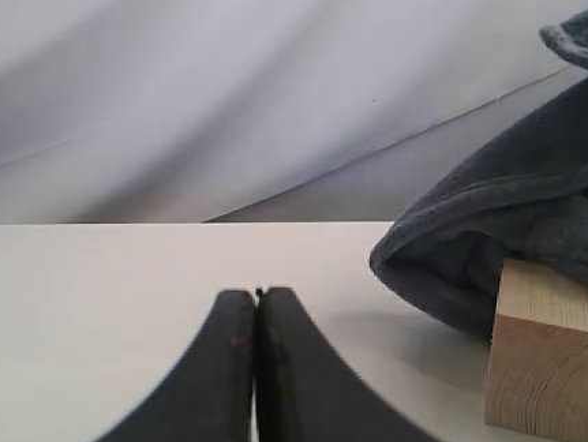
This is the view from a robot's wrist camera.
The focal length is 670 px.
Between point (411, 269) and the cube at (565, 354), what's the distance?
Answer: 9.9 cm
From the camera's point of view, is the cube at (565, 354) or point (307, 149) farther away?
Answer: point (307, 149)
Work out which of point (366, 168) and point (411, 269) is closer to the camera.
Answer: point (411, 269)
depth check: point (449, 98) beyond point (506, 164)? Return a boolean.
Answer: true
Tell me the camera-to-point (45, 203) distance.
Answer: 70.7 cm
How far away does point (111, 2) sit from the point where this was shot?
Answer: 61.7 cm
